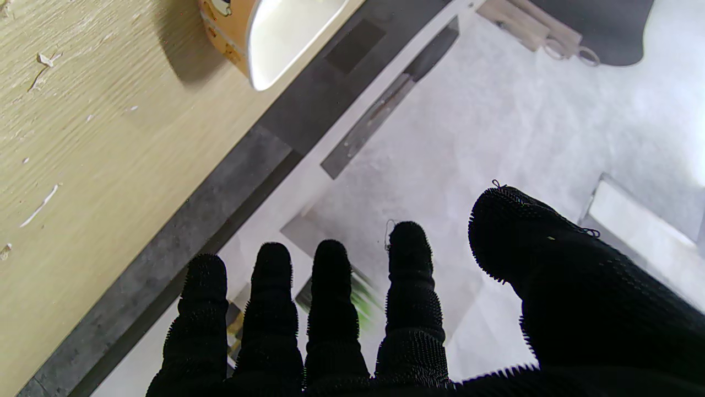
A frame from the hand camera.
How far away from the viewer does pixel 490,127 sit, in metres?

0.548 m

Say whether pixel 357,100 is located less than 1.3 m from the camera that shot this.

Yes

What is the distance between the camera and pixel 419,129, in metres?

0.533 m

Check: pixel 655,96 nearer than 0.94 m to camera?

Yes

